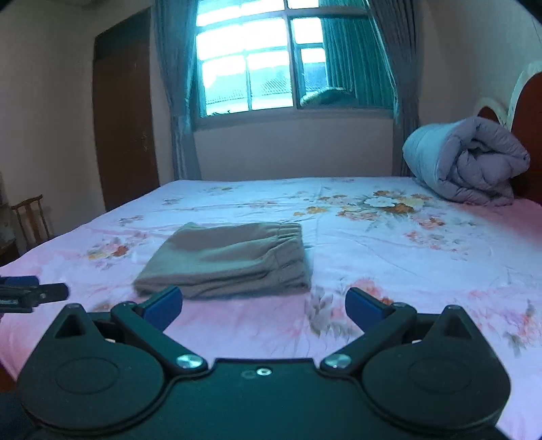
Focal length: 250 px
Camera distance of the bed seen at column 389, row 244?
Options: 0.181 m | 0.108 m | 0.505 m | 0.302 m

0.505 m

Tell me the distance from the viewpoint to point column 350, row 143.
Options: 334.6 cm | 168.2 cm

168.2 cm

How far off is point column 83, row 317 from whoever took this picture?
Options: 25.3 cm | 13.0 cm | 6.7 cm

6.7 cm

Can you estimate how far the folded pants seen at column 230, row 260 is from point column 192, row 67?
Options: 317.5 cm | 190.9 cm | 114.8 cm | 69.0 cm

190.9 cm

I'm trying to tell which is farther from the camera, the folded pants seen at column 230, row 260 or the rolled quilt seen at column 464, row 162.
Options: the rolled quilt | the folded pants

the rolled quilt

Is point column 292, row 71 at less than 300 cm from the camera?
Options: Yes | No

Yes

